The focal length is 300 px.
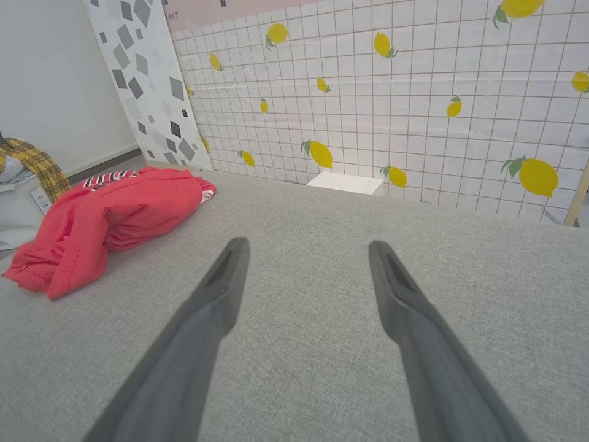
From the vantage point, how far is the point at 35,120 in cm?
156.7

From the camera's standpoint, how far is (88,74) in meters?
1.700

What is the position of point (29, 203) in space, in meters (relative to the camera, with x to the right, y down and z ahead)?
(-1.059, -0.070, 1.200)

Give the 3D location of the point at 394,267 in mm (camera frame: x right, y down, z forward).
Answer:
(31, 14, 93)

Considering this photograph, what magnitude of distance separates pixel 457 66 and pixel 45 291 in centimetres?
83.0

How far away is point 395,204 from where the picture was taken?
1.214ft

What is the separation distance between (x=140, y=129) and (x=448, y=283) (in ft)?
5.297

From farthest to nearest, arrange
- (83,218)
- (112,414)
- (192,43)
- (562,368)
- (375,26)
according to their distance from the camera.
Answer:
(192,43) > (375,26) > (83,218) > (562,368) > (112,414)

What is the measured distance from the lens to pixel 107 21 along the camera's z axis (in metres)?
1.202

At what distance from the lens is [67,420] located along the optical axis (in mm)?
200

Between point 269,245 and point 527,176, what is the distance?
0.694m

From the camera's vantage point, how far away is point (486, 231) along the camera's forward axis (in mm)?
304

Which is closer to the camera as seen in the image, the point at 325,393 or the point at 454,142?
the point at 325,393

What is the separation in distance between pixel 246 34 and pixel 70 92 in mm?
1337

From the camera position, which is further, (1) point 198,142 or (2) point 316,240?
(1) point 198,142

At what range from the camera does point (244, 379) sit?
20.3 centimetres

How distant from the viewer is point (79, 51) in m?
1.645

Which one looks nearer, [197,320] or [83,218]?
[197,320]

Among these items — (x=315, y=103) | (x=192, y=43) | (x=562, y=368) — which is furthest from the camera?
(x=192, y=43)

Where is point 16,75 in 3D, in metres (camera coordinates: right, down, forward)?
(-1.383, -0.725, 1.465)

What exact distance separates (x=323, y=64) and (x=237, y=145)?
1.589 ft

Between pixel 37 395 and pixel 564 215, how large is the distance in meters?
0.957

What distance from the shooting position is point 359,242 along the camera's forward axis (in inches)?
12.16
